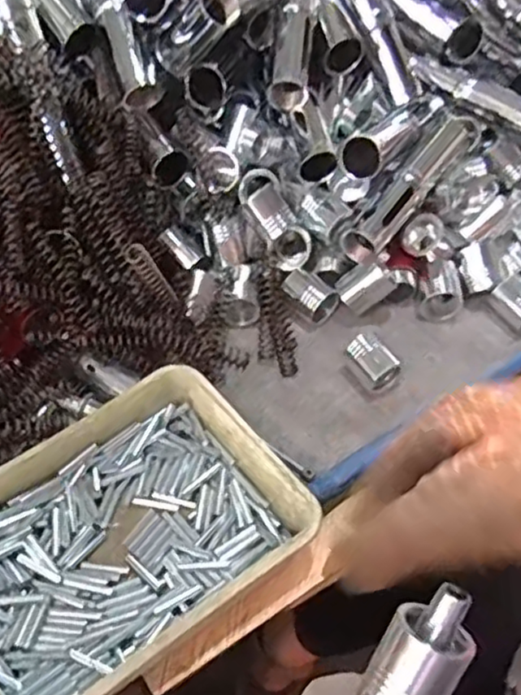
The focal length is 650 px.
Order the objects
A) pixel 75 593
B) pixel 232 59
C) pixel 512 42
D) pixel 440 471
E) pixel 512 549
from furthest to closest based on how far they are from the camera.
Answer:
pixel 512 42 > pixel 232 59 > pixel 75 593 > pixel 440 471 > pixel 512 549

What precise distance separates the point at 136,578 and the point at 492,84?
44.2cm

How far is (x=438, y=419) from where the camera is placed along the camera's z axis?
0.24 metres

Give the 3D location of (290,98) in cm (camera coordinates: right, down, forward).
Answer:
(1.9, -16.8, 47.3)

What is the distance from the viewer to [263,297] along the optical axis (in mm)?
462

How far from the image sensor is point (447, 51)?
53.3 cm

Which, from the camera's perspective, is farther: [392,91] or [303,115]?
[392,91]

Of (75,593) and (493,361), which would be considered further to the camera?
(493,361)

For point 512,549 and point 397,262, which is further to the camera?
point 397,262

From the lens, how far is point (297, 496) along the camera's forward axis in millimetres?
348

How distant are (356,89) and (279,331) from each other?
225 mm

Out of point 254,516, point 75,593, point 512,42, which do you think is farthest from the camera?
point 512,42

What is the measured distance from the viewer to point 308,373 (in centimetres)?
44.9

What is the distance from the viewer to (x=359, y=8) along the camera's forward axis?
1.705 ft

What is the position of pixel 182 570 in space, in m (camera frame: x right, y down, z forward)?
(-0.043, 0.124, 0.346)

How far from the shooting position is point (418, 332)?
1.569 feet

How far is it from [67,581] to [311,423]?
7.10 inches

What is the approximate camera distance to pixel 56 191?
0.41 metres

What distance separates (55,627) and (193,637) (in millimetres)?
73

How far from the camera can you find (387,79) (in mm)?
528

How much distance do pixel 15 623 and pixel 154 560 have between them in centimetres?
8.0

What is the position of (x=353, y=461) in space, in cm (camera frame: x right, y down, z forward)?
(5.8, 7.2, 40.4)

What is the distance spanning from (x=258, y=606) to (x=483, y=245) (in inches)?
11.82
